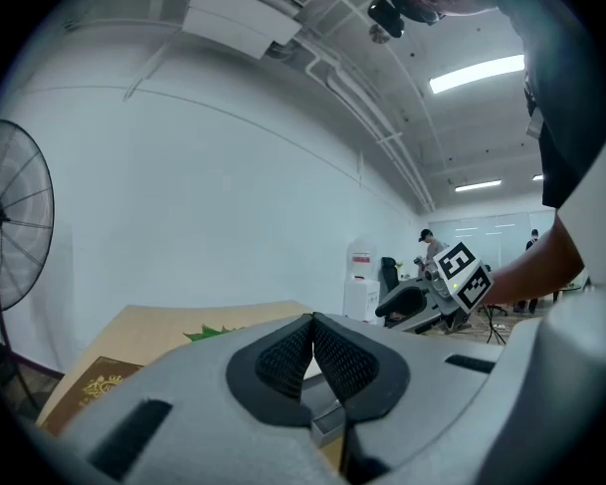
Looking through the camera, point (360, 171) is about 194.8cm away.
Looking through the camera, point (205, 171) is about 82.2cm away.
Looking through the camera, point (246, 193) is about 98.8cm away.
